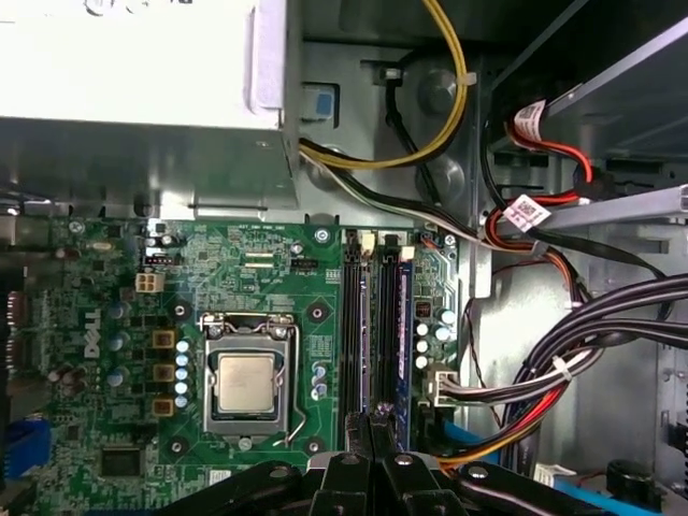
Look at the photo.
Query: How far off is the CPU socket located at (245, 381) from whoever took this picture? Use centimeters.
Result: I'd say 22.8 cm.
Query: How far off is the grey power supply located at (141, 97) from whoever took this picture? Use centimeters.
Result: I'd say 9.4 cm.
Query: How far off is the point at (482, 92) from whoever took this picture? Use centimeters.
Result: I'd say 25.1 cm.
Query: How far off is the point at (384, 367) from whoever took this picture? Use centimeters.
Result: I'd say 23.4 cm.
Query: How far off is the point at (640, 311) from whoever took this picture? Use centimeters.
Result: I'd say 19.4 cm.
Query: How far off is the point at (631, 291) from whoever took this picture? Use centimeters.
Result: I'd say 18.2 cm.
